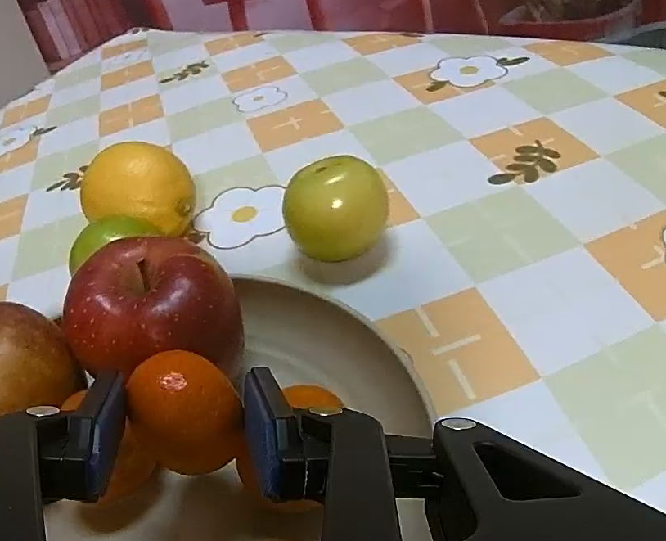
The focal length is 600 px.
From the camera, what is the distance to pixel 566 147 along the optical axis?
0.323m

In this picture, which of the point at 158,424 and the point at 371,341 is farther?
the point at 371,341

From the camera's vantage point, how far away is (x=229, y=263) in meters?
0.300

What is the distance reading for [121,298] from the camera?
19.4 cm

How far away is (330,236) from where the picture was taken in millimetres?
265

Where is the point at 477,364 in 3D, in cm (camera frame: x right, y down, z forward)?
(5.5, 3.5, 22.5)

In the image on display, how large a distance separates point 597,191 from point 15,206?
376 millimetres

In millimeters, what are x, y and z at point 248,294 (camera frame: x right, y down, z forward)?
(-33, 9, 239)

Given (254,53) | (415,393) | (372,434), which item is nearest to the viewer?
(372,434)

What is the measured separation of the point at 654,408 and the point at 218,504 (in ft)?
0.507

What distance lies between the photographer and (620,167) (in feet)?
0.983

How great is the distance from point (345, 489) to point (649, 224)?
241 mm

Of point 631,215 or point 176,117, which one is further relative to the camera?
point 176,117

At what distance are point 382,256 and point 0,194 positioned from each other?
1.008ft

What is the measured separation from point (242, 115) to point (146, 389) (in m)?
0.326

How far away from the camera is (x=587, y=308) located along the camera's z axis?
0.234 metres

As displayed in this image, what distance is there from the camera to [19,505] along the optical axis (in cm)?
6.5

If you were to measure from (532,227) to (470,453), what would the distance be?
209 mm

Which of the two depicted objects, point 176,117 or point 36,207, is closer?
point 36,207

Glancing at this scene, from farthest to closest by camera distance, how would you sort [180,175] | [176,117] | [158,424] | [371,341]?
1. [176,117]
2. [180,175]
3. [371,341]
4. [158,424]

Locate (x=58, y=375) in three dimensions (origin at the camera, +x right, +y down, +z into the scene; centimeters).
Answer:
(-9.2, 3.7, 19.1)

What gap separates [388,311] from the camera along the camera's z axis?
0.841 ft

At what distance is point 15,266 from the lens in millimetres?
334
